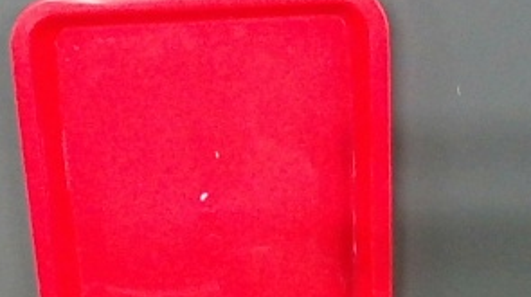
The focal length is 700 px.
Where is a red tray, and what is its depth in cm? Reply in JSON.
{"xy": [207, 126], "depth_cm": 52.3}
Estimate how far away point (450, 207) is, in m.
0.522
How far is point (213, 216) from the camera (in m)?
0.536
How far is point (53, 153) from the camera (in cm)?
52.3
